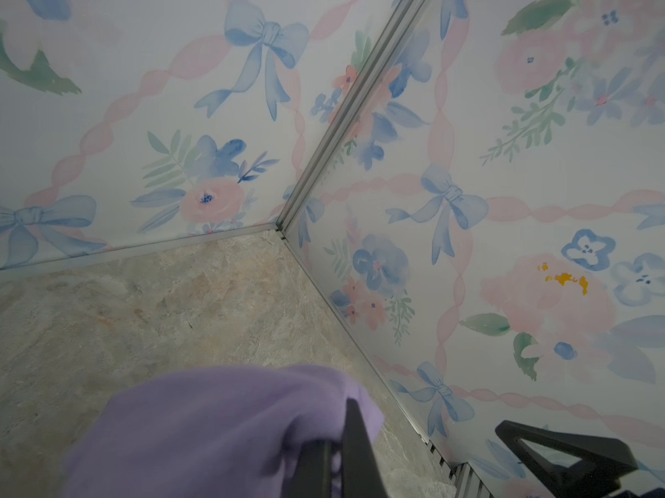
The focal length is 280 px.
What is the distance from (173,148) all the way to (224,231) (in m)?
0.254

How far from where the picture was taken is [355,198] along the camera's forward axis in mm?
683

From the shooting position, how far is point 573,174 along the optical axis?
1.424 ft

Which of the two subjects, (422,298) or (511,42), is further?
(422,298)

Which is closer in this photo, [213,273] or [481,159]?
[481,159]

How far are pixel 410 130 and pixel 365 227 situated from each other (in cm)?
22.3

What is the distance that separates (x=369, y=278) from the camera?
0.701 m

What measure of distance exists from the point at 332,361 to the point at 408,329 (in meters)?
0.197

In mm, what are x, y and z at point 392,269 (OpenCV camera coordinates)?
(142, 46, 656)

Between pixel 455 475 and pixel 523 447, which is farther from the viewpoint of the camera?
pixel 455 475

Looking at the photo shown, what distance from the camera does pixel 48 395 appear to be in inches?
13.34

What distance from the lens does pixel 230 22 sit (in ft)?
1.228

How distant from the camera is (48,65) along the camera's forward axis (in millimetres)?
294

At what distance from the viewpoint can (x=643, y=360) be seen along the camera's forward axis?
0.419 meters

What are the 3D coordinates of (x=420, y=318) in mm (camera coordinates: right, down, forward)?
(203, 151, 637)

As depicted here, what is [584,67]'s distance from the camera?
0.408m

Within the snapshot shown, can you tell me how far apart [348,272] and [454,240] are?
281 millimetres

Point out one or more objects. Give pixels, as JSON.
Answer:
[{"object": "cloth", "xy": [217, 426]}]
